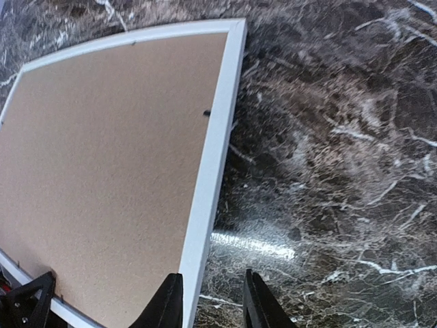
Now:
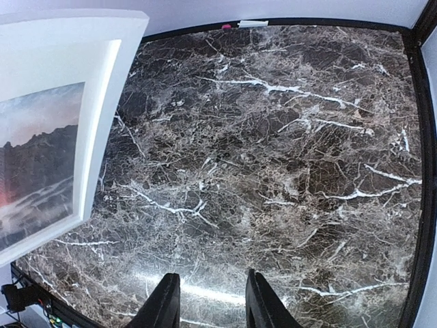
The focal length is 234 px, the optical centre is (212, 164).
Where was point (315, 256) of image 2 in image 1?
[386, 220]
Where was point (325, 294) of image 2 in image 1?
[385, 271]
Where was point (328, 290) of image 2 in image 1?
[389, 267]
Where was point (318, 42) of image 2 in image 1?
out of view
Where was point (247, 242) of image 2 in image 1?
[298, 189]
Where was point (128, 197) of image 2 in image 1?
hidden
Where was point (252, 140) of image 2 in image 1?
[317, 33]
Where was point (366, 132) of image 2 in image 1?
out of view
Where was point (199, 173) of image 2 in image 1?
hidden
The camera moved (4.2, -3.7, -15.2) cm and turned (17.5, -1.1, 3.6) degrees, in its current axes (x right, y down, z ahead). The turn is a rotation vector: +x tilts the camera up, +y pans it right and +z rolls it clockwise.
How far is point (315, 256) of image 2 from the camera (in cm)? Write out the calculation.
Same point in image 1: (386, 220)
Lens distortion: too large to triangulate
Depth ≈ 32.9 cm
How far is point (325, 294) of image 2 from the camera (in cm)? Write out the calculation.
Same point in image 1: (385, 271)
Lens distortion: too large to triangulate
Depth ≈ 31.3 cm
